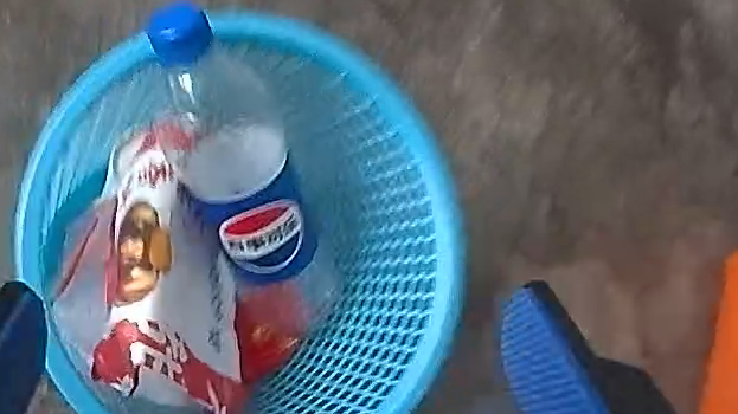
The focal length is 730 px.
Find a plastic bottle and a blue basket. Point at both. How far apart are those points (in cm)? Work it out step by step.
Plastic bottle: pixel (242, 179), depth ≈ 39.1 cm
Blue basket: pixel (373, 174), depth ≈ 46.1 cm
Gap across the image ≈ 8.1 cm
Depth gap = 46.1 - 39.1 = 7.0 cm
Straight-line distance = sqrt(gap across the image^2 + depth gap^2) = sqrt(8.1^2 + 7.0^2) = 10.7 cm
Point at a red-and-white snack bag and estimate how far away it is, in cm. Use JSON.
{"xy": [169, 350], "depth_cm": 36.3}
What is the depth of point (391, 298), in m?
0.441
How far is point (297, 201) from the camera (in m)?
0.418
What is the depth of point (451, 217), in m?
0.419
